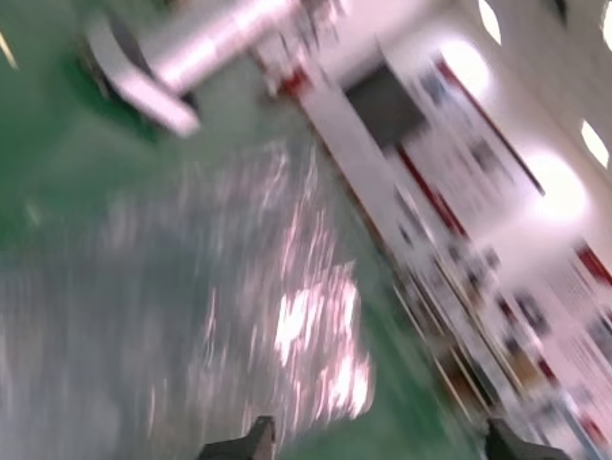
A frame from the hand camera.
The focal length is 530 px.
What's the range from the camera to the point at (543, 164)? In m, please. approx. 6.89m
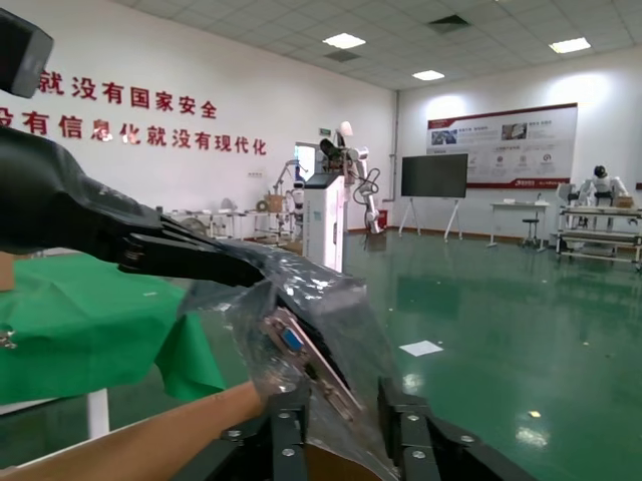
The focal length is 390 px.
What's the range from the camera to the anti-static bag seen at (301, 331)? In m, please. approx. 0.18m
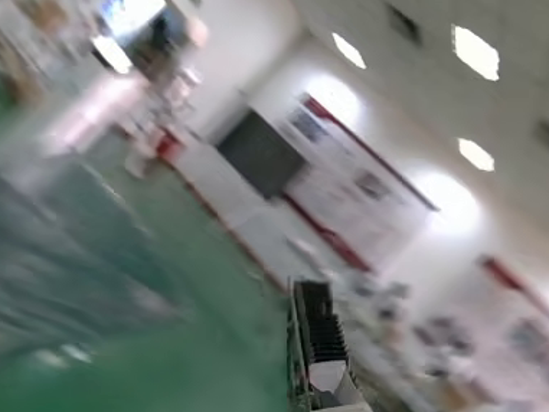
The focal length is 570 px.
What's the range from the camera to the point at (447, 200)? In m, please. approx. 7.18m
